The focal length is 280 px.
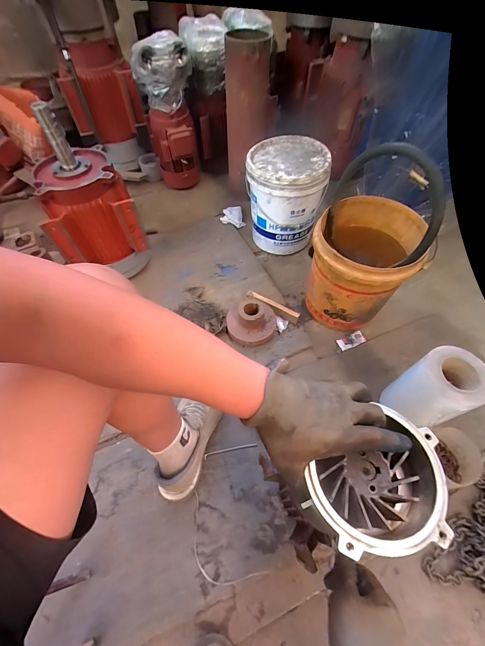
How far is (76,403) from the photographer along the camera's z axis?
324 millimetres

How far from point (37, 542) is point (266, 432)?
0.905 feet

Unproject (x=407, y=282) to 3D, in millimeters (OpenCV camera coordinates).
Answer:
(617, -151, 1049)

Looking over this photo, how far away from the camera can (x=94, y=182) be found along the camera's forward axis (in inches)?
29.98

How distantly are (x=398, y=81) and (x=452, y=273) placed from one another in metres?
0.696

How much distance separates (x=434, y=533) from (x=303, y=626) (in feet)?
1.608

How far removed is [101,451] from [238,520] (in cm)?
38.7

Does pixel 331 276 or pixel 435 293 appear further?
pixel 435 293

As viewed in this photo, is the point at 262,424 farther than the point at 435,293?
No

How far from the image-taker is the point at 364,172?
1062mm

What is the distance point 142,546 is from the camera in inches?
24.75

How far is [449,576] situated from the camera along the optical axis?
1.980 ft

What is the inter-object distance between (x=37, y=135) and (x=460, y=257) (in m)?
1.869

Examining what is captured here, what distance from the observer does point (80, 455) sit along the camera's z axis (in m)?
0.335

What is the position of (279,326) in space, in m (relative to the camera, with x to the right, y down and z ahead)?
(0.120, 0.011, 0.911)

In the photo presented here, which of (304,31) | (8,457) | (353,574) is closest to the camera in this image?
(8,457)

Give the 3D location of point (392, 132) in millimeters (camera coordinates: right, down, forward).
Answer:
(522, -663, 978)

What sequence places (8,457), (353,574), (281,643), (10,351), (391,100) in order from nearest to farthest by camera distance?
(10,351)
(8,457)
(353,574)
(281,643)
(391,100)

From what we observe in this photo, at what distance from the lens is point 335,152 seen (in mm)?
1353

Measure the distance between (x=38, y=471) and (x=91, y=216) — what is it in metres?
0.738

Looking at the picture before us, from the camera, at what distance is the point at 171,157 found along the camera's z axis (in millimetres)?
1184

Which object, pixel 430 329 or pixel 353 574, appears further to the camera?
pixel 430 329

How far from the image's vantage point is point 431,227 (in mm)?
603
